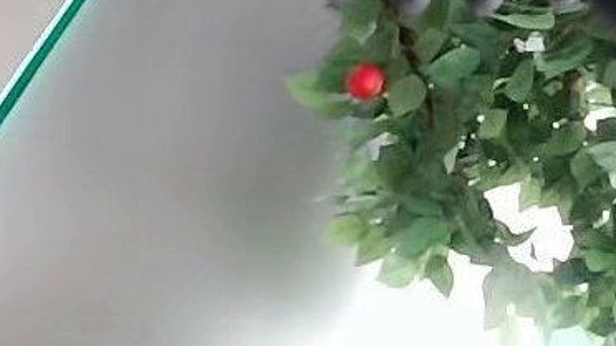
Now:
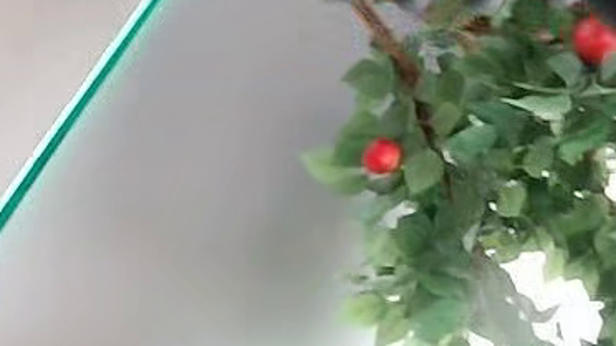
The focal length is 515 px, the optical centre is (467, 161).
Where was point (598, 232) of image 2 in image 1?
[574, 156]
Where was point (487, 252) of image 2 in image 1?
[467, 182]
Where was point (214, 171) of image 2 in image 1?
[195, 103]
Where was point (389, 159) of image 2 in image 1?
[373, 85]
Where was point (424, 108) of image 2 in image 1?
[408, 34]
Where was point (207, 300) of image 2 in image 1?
[191, 229]
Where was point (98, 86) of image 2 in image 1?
[73, 13]
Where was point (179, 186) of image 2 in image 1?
[160, 117]
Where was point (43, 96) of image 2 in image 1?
[16, 21]
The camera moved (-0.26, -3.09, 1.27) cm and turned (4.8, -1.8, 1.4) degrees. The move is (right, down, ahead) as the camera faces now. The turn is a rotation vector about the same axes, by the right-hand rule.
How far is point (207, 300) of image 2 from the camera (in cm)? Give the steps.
Match in image 1: (191, 229)
Lens distortion: small
Without the rotation = (191, 229) rotated by (-4.8, 1.8, -1.4) degrees = (210, 279)
Parallax in y = 279 − 300 = -21 px
Pixels from centre = 279 − 161 = 118 px
Depth = (focal length × move down − pixels from centre × move ahead) ÷ parallax = (515 × (-3.09) − 118 × 1.27) ÷ (-21) = (-1591.35 − 149.86) ÷ (-21) = -1741.21 ÷ (-21) = 82.9 cm
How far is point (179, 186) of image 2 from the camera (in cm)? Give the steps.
Match in image 1: (160, 117)
Lens distortion: small
Without the rotation = (160, 117) rotated by (-4.8, 1.8, -1.4) degrees = (182, 168)
Parallax in y = 168 − 186 = -18 px
Pixels from centre = 168 − 161 = 7 px
Depth = (focal length × move down − pixels from centre × move ahead) ÷ parallax = (515 × (-3.09) − 7 × 1.27) ÷ (-18) = (-1591.35 − 8.89) ÷ (-18) = -1600.24 ÷ (-18) = 88.9 cm
